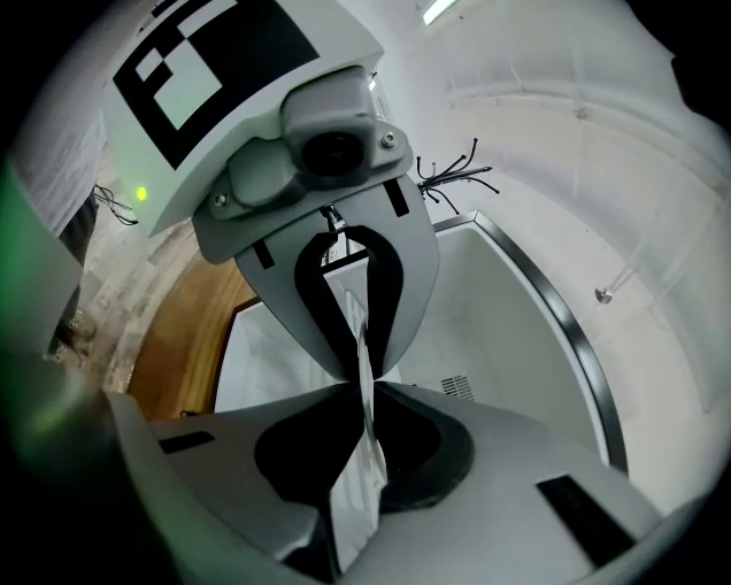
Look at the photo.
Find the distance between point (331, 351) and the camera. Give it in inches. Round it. 4in.
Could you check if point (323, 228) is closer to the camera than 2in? No.
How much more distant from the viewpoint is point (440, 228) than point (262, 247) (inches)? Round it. 5in.
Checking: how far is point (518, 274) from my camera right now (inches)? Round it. 6in.
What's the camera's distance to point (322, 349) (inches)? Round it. 4in.
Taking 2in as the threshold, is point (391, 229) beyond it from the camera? Yes.
